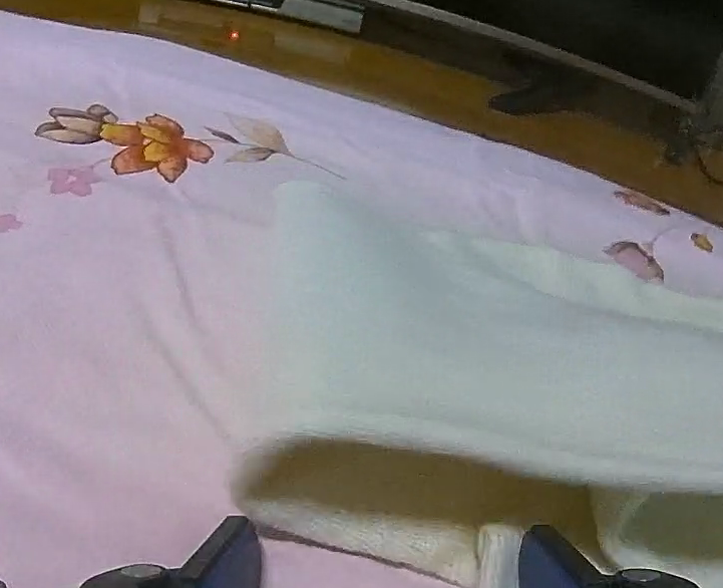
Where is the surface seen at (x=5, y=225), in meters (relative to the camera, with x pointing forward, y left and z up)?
(0.220, 0.112, 0.024)

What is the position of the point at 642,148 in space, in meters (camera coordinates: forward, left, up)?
(0.787, -0.308, 0.167)

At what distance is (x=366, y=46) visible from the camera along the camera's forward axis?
82.8cm

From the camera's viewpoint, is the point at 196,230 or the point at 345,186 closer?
the point at 196,230

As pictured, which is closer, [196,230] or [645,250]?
[196,230]

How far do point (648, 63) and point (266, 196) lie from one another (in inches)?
25.52

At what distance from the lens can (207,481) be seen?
0.521 ft

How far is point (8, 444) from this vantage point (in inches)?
5.98

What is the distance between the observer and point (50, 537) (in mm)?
136

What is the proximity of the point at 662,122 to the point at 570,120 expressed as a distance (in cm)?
12.9

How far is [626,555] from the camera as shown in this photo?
0.522 feet

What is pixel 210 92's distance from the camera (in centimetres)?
35.1

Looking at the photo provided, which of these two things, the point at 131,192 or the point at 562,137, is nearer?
the point at 131,192

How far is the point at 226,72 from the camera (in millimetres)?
381

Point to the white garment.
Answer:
(492,370)

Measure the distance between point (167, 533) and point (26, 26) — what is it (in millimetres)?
343

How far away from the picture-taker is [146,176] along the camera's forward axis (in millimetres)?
268

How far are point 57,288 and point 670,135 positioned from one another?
80.5 cm
